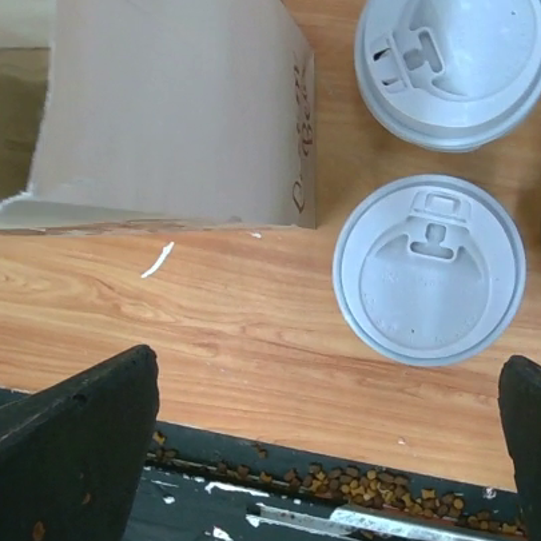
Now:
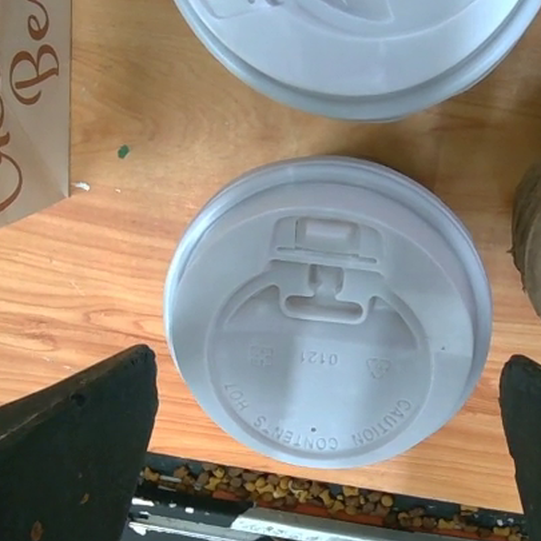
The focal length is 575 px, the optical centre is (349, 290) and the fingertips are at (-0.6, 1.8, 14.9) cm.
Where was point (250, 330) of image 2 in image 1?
[386, 260]
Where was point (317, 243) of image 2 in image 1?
[435, 208]
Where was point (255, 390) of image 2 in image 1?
[381, 299]
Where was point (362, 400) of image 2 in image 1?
[445, 312]
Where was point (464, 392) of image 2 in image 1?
[505, 314]
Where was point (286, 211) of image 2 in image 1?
[420, 189]
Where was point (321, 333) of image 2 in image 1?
[427, 266]
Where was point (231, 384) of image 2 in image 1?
[369, 293]
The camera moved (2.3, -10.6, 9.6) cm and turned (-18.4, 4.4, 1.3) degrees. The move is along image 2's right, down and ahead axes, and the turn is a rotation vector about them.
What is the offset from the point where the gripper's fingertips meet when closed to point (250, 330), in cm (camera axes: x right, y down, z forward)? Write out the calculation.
Match in image 1: (386, 260)
Lens distortion: small
Corrected for the turn = (386, 260) rotated by (18.4, -4.4, -1.3) degrees = (340, 65)
Parallax in y = 65 − 330 = -265 px
Pixels from centre = 65 − 290 = -225 px
Depth = (focal length × move down − pixels from centre × move ahead) / parallax = (575 × (-10.6) − (-225) × 9.6) / (-265) = (-6095 − (-2160)) / (-265) = -3935 / (-265) = 14.8 cm
Right of the camera = (x − centre x) × depth / focal length = (250 − 349) × 14.8 / 575 = -2.5 cm
Down from the camera = (y − centre y) × depth / focal length = (330 − 290) × 14.8 / 575 = 1.0 cm
Offset = (right, down, depth) − fingertips = (-2.5, 1.0, 14.8) − (-0.6, 1.8, 14.9) = (-1.9, -0.8, -0.1) cm
Between the fingers? maybe
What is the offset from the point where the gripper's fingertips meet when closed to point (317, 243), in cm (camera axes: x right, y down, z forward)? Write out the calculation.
Match in image 1: (435, 208)
Lens distortion: small
Corrected for the turn = (435, 208) rotated by (18.4, -4.4, -1.3) degrees = (392, 3)
Parallax in y = 3 − 243 = -240 px
Pixels from centre = 3 − 290 = -287 px
Depth = (focal length × move down − pixels from centre × move ahead) / parallax = (575 × (-10.6) − (-287) × 9.6) / (-240) = (-6095 − (-2755.2)) / (-240) = -3339.8 / (-240) = 13.9 cm
Right of the camera = (x − centre x) × depth / focal length = (317 − 349) × 13.9 / 575 = -0.8 cm
Down from the camera = (y − centre y) × depth / focal length = (243 − 290) × 13.9 / 575 = -1.1 cm
Offset = (right, down, depth) − fingertips = (-0.8, -1.1, 13.9) − (-0.6, 1.8, 14.9) = (-0.2, -2.9, -1.0) cm
Between the fingers? no
